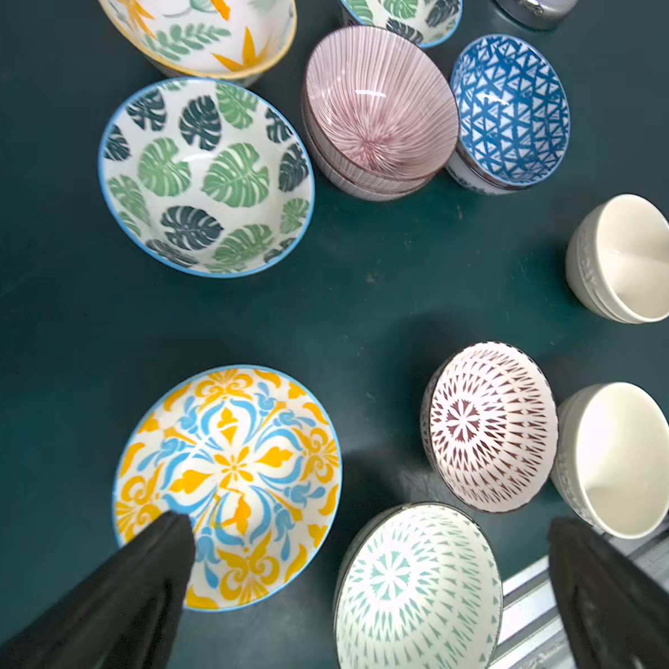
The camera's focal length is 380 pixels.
In a straight line, how far is the blue bowl located at (508, 89) from the fingertips?
[a] 36.8 cm [b] 14.6 cm [c] 23.2 cm
=> [a] 36.8 cm
Tell me the sideways offset of the yellow bowl located at (226, 40) relative to the end effector.
[a] right 11.2 cm [b] left 11.2 cm
=> [b] left 11.2 cm
What's the approach-axis offset to the yellow bowl located at (226, 40) from the fingertips?
[a] 7.3 cm [b] 3.7 cm [c] 28.9 cm [d] 14.5 cm
=> [c] 28.9 cm
In the gripper's own coordinates, how far up or down is the yellow bowl located at (226, 40) from its approach axis?
[a] down 14.0 cm [b] up 14.0 cm
=> [b] up 14.0 cm
